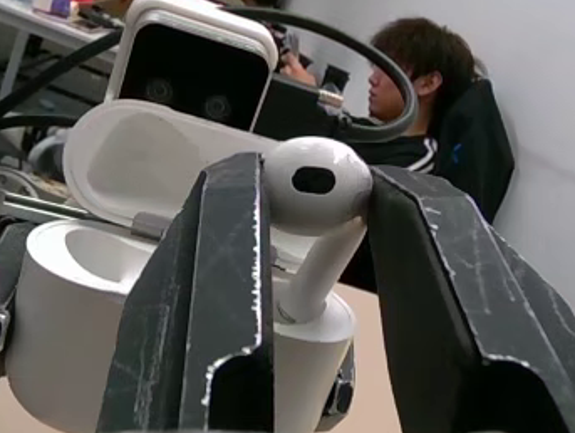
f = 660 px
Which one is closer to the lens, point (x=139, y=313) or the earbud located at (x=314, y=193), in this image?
Point (x=139, y=313)
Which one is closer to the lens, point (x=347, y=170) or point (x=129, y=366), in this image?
Point (x=129, y=366)
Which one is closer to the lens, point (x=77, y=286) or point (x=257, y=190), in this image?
Point (x=257, y=190)
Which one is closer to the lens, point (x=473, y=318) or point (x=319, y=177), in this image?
Point (x=473, y=318)
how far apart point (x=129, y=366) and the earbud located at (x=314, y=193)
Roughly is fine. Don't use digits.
Five centimetres
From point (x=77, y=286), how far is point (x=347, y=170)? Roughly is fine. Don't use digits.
Five centimetres
